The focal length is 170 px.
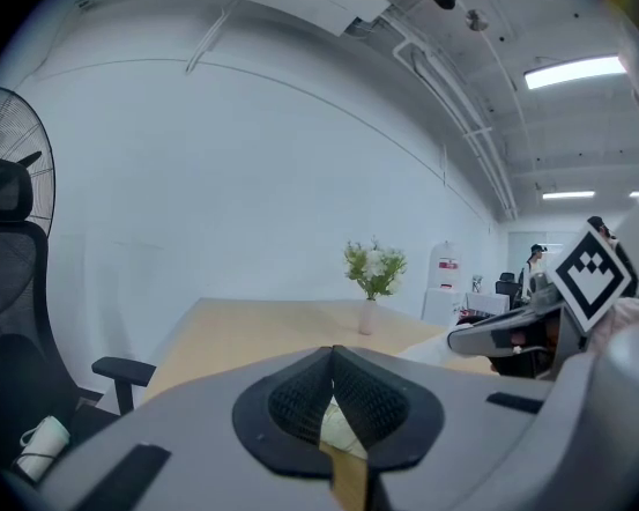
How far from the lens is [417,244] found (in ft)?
4.871

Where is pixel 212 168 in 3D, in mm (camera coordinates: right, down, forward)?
(-537, -437, 759)

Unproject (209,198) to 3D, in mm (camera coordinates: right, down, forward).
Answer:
(-533, -281, 763)

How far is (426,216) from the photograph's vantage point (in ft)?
5.118

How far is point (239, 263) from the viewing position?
834mm

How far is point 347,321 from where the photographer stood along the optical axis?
68.9cm

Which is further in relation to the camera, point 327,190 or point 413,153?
point 413,153

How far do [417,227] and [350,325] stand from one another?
127.9 centimetres

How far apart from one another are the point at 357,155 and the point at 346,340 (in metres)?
1.198

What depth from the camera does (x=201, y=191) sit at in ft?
2.444

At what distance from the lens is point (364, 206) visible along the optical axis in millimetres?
1176

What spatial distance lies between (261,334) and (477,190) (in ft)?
13.337

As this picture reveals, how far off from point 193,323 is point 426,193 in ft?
6.739

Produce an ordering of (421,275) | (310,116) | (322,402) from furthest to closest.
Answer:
(421,275) > (310,116) > (322,402)

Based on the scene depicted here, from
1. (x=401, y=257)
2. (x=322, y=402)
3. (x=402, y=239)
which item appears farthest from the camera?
(x=402, y=239)

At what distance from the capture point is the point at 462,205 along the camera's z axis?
2070 millimetres

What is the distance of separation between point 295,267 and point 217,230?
1.444 ft

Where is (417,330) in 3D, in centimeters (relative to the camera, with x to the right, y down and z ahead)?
(40.8, 31.1, 62.4)

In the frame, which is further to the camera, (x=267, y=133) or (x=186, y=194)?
(x=267, y=133)

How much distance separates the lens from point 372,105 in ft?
4.070

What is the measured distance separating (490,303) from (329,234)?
2948 millimetres

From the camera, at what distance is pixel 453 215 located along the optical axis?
188.9cm
